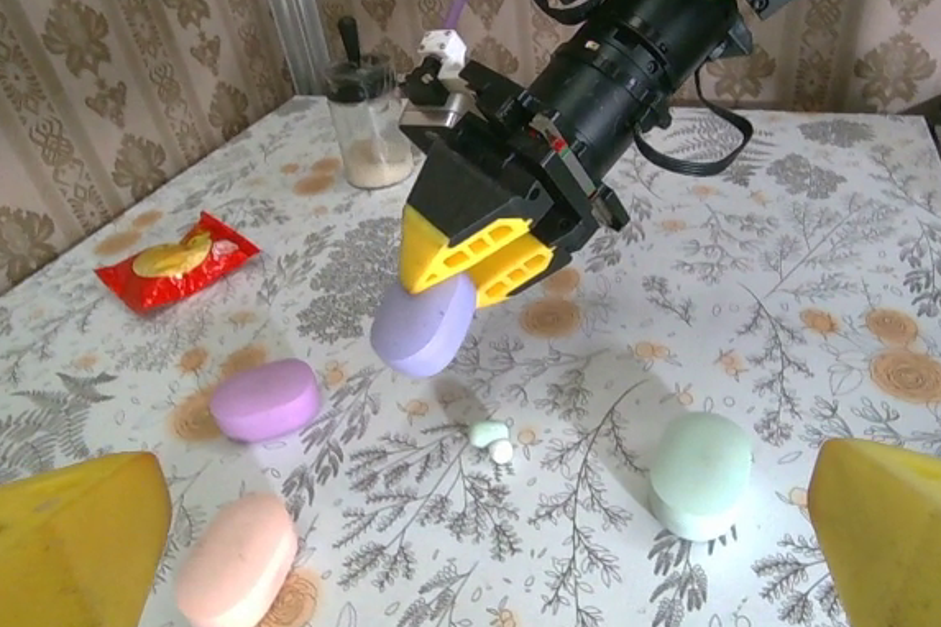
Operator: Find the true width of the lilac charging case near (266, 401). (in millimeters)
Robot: Probably around 58 millimeters.
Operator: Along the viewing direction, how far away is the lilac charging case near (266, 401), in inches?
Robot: I'd say 13.9 inches.
